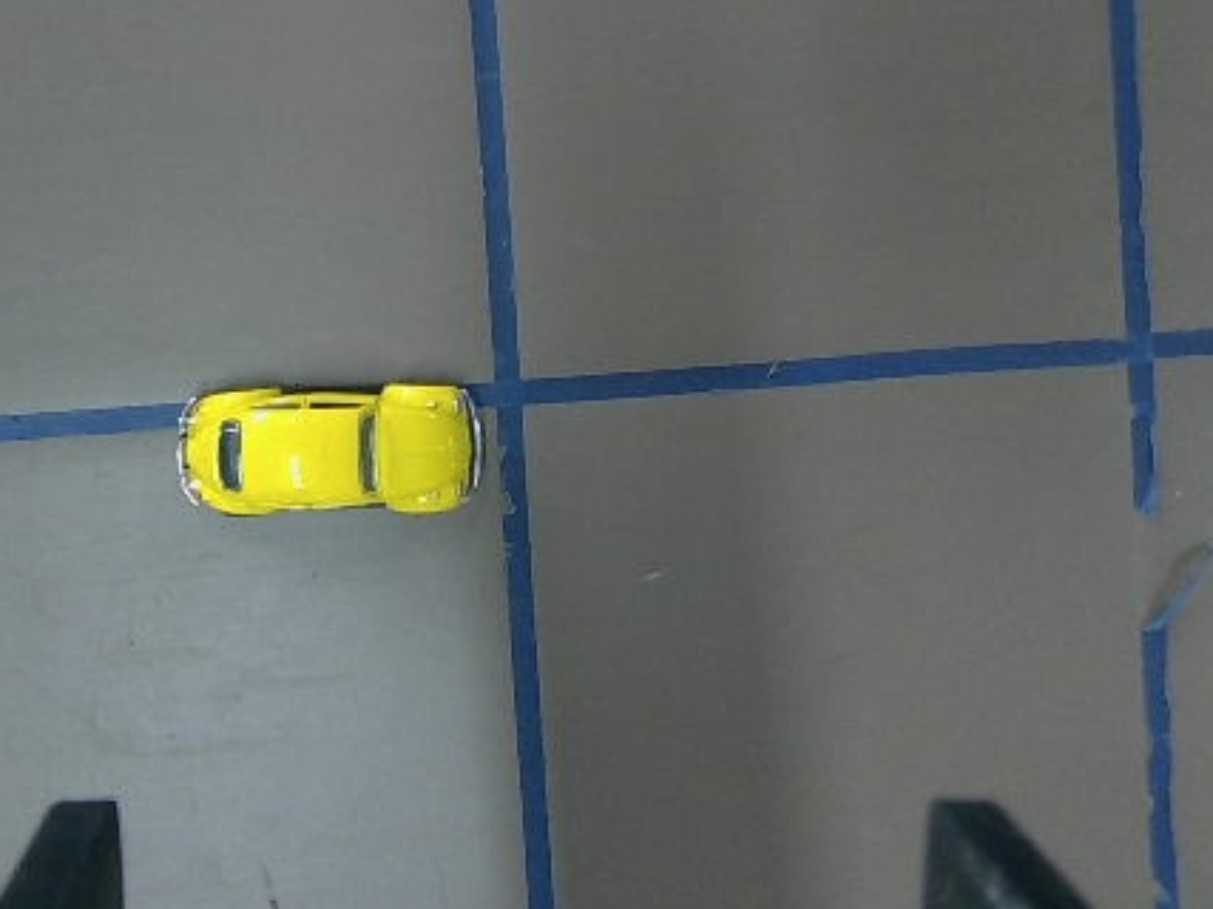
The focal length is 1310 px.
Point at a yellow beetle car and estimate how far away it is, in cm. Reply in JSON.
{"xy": [399, 447], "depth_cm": 46.8}
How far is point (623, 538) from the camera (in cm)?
50.6
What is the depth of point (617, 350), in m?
0.504
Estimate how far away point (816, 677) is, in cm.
50.6
